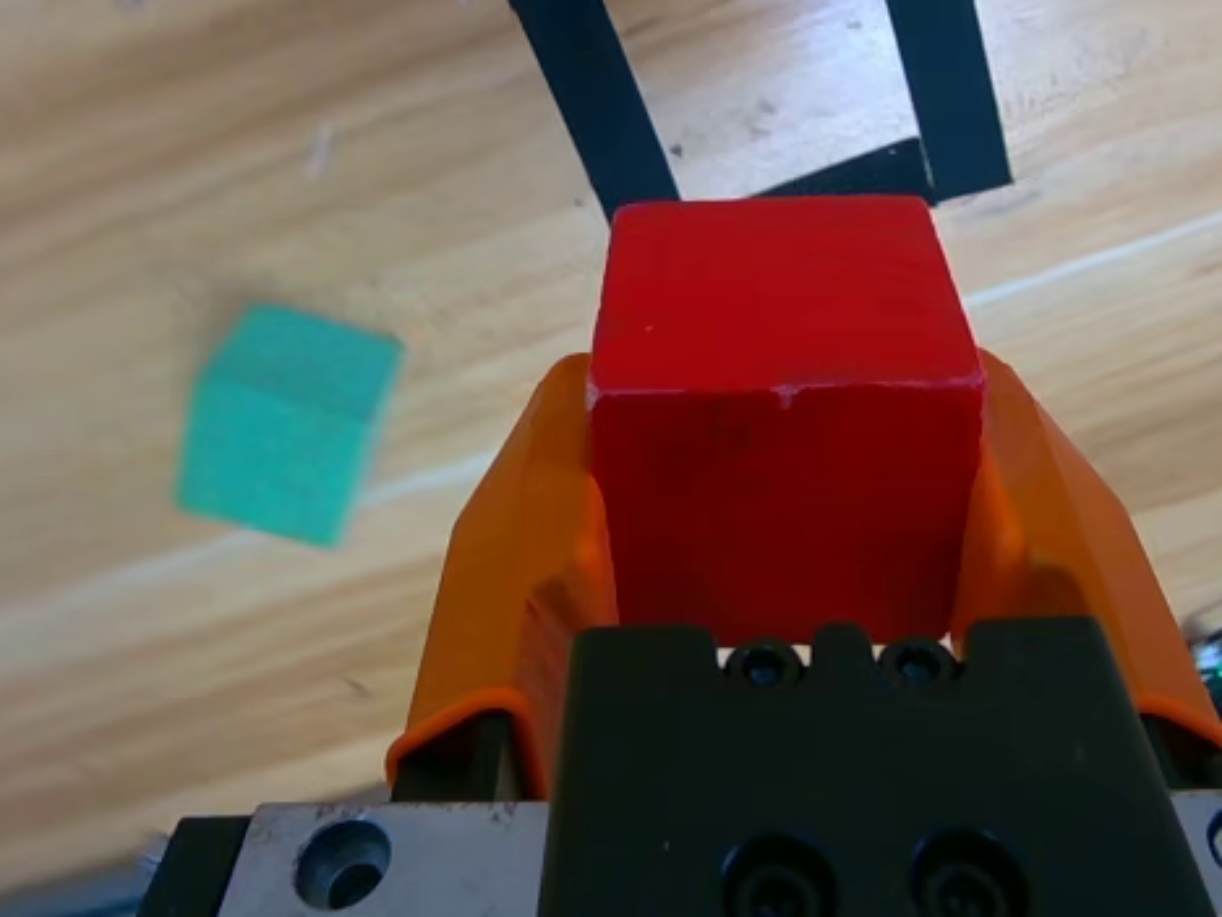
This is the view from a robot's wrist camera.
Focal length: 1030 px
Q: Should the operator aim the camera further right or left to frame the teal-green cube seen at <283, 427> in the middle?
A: left
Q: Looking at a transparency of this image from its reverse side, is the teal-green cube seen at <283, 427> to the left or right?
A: right
